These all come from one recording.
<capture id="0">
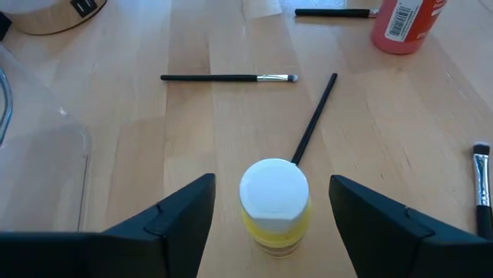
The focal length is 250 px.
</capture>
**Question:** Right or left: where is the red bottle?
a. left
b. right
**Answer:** b.

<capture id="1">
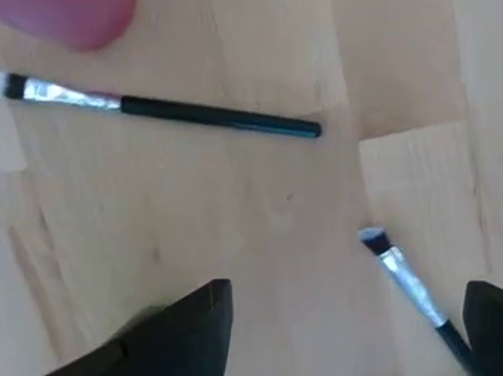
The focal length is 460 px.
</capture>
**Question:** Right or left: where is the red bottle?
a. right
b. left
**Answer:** b.

